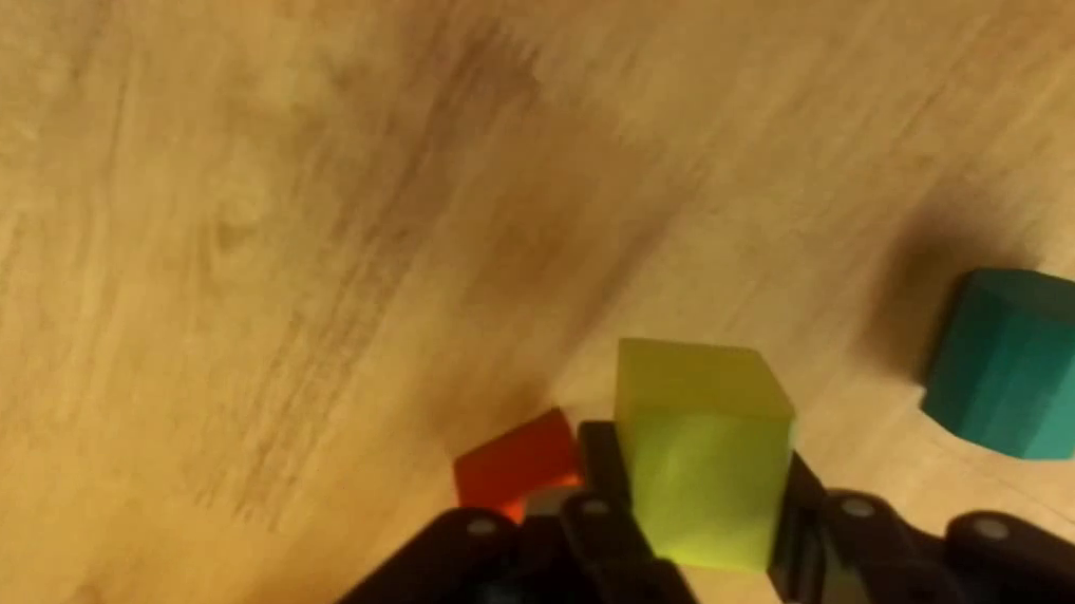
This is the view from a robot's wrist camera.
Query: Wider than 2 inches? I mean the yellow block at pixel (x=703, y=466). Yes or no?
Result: no
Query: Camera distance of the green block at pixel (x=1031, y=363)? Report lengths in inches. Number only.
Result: 7.3
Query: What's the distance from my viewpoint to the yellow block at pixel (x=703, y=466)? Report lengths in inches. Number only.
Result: 5.5
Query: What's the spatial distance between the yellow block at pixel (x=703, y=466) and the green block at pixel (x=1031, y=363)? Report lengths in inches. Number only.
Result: 4.0
